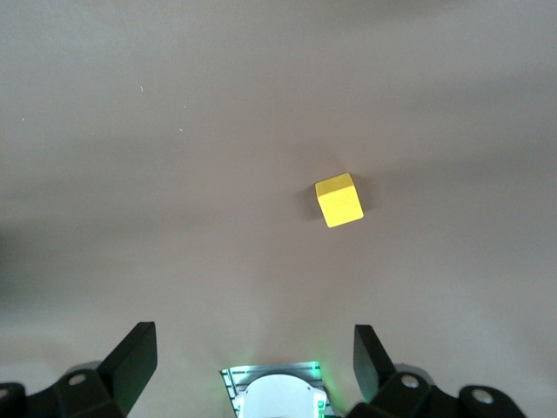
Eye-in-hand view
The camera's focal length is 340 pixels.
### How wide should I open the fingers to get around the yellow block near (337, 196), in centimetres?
5.0 centimetres

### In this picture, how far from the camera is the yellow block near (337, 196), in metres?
0.435 metres

